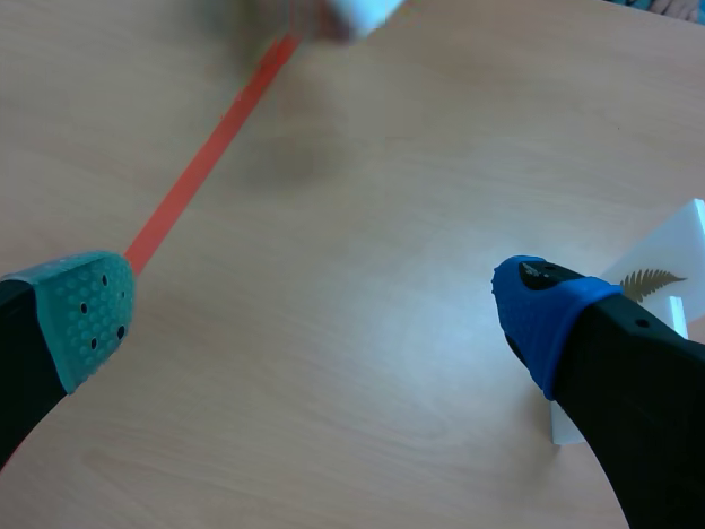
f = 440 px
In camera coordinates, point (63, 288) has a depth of 87 mm.
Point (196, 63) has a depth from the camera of 433 mm.
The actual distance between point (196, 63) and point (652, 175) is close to 446 mm.
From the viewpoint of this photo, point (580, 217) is 374 mm away.
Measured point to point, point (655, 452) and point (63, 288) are 109 mm apart.
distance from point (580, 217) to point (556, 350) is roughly 327 mm
